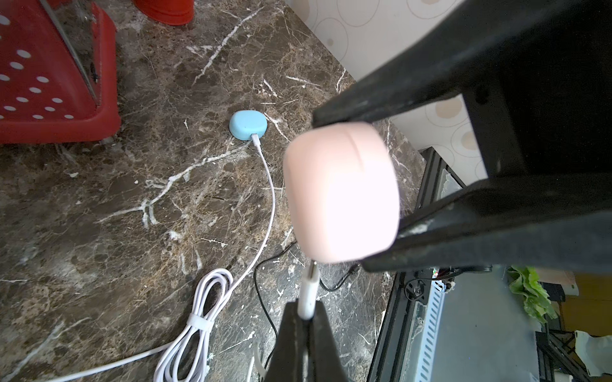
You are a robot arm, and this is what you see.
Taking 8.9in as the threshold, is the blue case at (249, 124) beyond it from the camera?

Yes

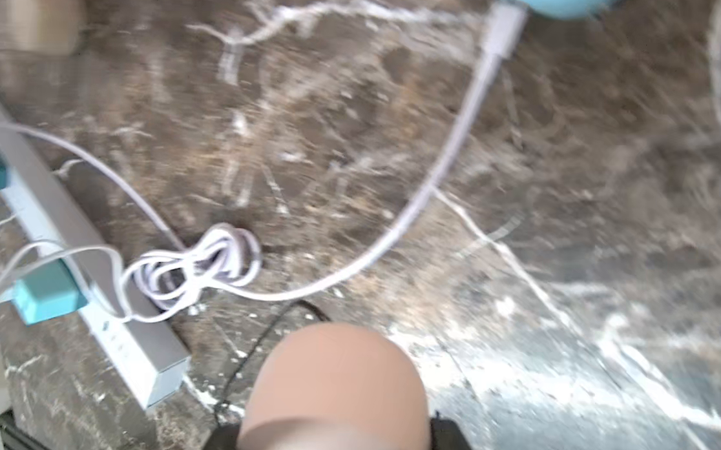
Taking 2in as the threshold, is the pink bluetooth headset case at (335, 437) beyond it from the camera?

Yes

